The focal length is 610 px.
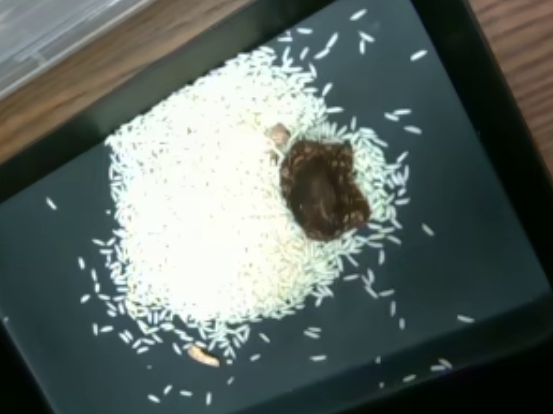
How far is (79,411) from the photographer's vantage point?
1.021ft

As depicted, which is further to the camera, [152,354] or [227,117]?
[152,354]

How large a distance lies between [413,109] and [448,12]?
38mm

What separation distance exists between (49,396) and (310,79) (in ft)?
0.697

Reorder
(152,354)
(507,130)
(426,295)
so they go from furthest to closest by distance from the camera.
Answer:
(152,354)
(426,295)
(507,130)

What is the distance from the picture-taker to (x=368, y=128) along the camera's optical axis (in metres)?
0.266

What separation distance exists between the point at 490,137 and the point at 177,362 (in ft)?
0.567

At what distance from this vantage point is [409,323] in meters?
0.280

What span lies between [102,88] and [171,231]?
0.244ft

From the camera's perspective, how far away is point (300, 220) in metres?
0.259

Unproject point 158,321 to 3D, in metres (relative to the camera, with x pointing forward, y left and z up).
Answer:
(0.295, 0.059, -0.057)

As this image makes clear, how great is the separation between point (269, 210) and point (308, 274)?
3.4cm

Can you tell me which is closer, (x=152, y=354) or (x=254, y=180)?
(x=254, y=180)

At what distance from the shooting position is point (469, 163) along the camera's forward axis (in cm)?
26.5

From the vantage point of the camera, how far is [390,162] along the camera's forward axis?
0.268 meters

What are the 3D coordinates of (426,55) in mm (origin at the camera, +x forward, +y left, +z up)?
(260, -58, 60)

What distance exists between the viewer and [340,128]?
26.7cm

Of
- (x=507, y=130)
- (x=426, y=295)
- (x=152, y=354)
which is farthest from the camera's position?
(x=152, y=354)

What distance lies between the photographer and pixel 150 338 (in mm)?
297

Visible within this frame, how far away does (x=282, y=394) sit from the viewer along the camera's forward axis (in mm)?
295

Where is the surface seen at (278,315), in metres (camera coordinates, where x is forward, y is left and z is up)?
(0.286, 0.000, -0.051)

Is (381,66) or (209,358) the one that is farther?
(209,358)

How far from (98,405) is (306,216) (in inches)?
6.15
